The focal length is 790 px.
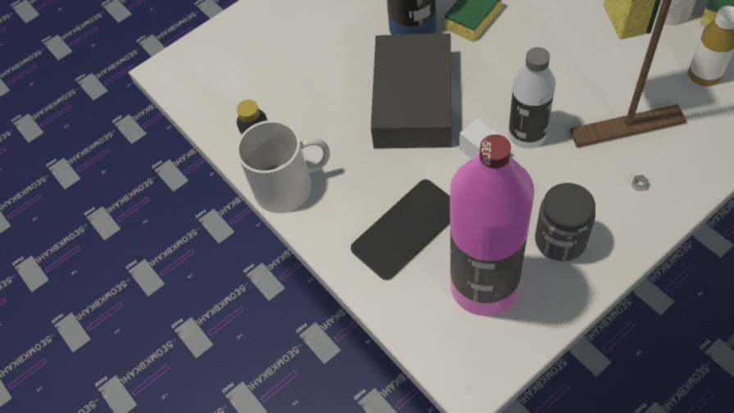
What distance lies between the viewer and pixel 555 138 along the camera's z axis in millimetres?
1140

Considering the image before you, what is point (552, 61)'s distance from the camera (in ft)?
3.980

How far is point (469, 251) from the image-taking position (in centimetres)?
87.4

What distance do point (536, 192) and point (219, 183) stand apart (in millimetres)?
1367

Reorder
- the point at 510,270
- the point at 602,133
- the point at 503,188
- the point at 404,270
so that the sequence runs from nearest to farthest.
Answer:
the point at 503,188 → the point at 510,270 → the point at 404,270 → the point at 602,133

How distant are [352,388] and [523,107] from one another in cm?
108.3

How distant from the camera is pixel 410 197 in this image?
110.1 cm

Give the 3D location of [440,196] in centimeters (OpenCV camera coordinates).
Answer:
(10.1, -1.4, 109.8)

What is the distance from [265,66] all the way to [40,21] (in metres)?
1.777

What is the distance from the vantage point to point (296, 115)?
120.5 cm

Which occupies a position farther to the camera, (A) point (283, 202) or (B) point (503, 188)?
(A) point (283, 202)

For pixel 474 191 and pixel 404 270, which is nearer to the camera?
pixel 474 191

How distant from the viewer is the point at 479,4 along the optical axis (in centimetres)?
124.5

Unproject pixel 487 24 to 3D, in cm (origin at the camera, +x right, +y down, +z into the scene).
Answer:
(19.0, -28.8, 125.5)

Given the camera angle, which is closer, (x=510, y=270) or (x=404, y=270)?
(x=510, y=270)

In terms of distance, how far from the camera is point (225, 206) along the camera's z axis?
2249 mm

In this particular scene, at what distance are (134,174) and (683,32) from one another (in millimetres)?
1627

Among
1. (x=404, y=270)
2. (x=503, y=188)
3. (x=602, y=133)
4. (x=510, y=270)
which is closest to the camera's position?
(x=503, y=188)

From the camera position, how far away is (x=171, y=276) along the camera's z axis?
2149 millimetres

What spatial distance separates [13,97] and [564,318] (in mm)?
2125

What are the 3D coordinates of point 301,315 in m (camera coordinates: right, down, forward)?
(-0.171, 0.283, 2.055)

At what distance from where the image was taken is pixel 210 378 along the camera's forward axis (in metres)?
1.990
